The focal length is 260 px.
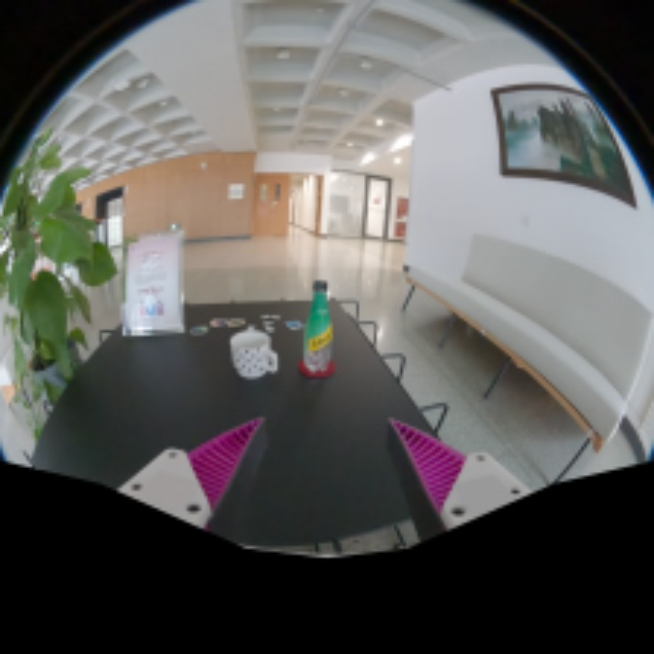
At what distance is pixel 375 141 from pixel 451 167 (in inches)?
169.45

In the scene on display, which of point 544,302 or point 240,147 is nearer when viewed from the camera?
point 544,302

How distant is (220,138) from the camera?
172.65 inches

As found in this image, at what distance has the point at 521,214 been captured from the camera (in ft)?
5.09

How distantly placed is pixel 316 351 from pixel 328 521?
35.7 cm

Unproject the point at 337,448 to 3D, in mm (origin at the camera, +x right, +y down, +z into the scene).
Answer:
(17, 205, 397)

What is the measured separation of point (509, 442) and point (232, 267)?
3954mm

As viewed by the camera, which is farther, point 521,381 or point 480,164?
point 480,164

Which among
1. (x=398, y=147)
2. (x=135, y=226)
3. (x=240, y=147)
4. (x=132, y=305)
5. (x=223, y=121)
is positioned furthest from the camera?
(x=135, y=226)

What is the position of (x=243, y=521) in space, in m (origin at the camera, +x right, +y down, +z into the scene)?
(-0.111, 0.259, 0.249)

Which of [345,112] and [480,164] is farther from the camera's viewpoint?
[345,112]

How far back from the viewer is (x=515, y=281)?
4.869 ft

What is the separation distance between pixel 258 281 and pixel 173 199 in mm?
5911

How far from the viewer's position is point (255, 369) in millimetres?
545

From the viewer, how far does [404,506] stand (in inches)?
11.29

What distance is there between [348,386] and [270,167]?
8.09m

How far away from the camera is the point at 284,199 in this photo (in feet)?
23.86

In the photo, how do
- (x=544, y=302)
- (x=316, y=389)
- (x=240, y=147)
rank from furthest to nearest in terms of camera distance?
1. (x=240, y=147)
2. (x=544, y=302)
3. (x=316, y=389)

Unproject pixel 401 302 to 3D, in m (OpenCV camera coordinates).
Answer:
(0.735, -0.240, 2.459)

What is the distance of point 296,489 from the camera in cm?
31.5

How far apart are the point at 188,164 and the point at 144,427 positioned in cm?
832.9

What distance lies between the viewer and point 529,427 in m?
0.83

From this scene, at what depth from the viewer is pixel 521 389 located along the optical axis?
44.27 inches
